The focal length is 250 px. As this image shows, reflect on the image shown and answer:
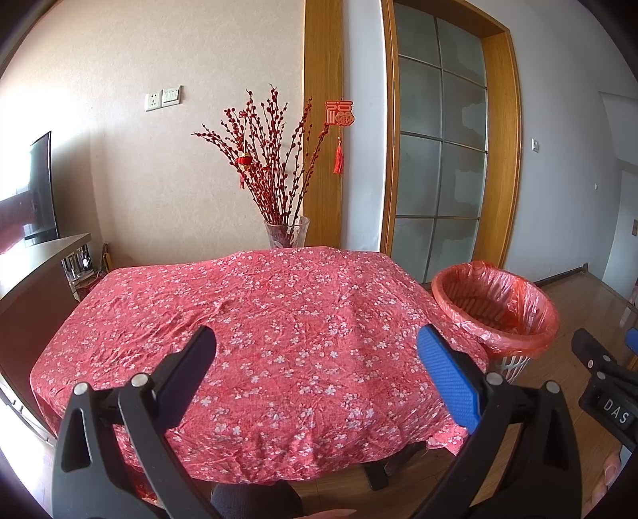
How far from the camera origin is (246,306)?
0.369m

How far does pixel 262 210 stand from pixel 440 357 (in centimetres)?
64.3

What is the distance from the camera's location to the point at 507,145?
110.1cm

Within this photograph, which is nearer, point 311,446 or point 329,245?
point 311,446

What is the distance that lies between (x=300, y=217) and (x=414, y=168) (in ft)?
3.149

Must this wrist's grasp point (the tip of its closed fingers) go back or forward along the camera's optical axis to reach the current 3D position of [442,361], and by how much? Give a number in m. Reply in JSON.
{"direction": "back", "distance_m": 0.044}

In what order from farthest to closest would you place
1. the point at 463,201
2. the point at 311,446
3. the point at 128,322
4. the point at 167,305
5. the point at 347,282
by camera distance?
the point at 463,201, the point at 347,282, the point at 167,305, the point at 128,322, the point at 311,446

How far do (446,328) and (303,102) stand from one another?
919 millimetres

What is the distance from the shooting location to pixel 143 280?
421 mm

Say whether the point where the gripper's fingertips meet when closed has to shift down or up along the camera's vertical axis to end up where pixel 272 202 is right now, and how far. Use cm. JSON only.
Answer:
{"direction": "up", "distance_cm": 19.4}

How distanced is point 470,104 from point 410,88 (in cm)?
50.7

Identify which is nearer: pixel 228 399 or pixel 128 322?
pixel 228 399

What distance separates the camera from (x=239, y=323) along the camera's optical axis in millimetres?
328

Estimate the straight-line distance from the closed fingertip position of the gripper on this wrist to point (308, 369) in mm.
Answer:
156

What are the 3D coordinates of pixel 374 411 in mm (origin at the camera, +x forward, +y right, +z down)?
(207, 57, 151)

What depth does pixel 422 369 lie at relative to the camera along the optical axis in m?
0.255

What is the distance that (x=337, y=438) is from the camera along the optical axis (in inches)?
8.07

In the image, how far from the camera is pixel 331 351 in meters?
0.286

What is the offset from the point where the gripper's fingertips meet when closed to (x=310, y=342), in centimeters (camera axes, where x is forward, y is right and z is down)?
(17.0, -0.8, 7.0)

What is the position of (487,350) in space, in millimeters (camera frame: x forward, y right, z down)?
(277, 248, 131)

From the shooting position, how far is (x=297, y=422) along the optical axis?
7.69 inches

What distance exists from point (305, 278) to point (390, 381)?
0.261 m

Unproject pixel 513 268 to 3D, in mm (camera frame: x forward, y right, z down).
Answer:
(1429, 1503, 62)

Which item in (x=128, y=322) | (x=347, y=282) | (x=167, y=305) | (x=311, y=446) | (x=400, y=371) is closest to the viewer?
(x=311, y=446)

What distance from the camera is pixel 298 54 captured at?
2.408ft

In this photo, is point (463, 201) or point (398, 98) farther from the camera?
point (463, 201)

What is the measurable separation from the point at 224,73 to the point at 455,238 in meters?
1.720
